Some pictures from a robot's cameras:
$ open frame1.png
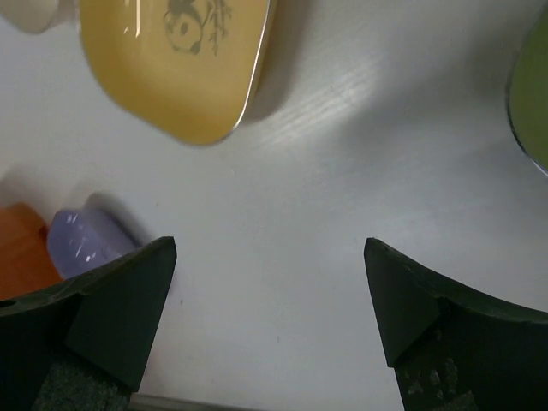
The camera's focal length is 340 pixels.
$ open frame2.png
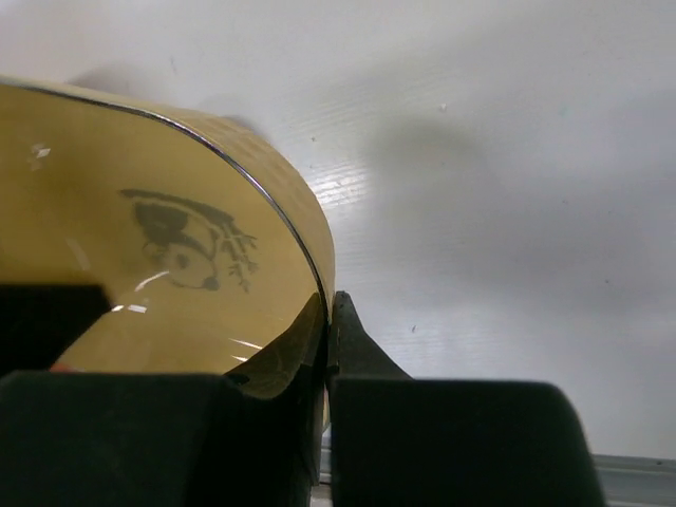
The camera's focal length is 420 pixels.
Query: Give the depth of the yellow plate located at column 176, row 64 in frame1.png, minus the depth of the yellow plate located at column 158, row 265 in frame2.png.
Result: 4.5 cm
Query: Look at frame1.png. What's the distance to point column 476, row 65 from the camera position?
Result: Approximately 16.8 cm
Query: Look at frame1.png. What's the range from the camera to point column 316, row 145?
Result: Approximately 22.7 cm
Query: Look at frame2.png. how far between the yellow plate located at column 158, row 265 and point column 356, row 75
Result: Approximately 21.4 cm
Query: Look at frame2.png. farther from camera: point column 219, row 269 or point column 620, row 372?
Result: Point column 620, row 372
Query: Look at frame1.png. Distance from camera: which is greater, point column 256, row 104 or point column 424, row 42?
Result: Point column 256, row 104
